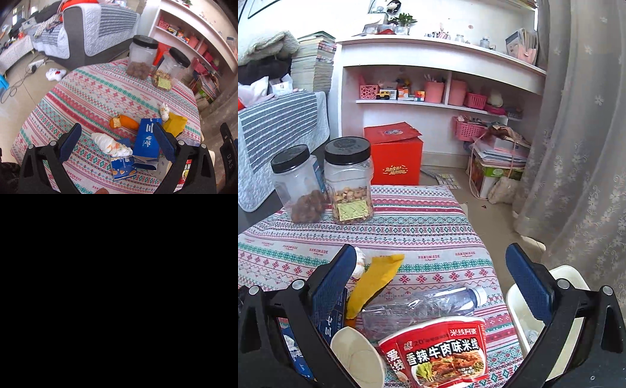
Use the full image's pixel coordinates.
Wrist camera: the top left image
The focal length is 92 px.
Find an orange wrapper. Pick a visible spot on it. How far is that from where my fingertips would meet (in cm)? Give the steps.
Where the fingertips would meet: pixel (117, 122), depth ≈ 13.1 cm
Orange wrapper: pixel (123, 122), depth ≈ 23.0 cm
Forward = object depth - fingertip depth = 23.0 - 13.1 = 9.9 cm
Right of the fingertips ≈ 1.7 cm
Down from the fingertips ≈ 2.7 cm
Straight-line distance = sqrt(forward^2 + right^2 + down^2) = sqrt(9.9^2 + 1.7^2 + 2.7^2) = 10.4 cm
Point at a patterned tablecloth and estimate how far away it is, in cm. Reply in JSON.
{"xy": [92, 92], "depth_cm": 27.9}
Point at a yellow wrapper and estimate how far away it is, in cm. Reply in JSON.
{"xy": [174, 124], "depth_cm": 22.5}
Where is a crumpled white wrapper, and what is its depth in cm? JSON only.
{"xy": [110, 144], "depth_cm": 16.6}
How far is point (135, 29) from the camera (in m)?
0.737
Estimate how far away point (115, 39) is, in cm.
58.7
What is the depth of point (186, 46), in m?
0.722
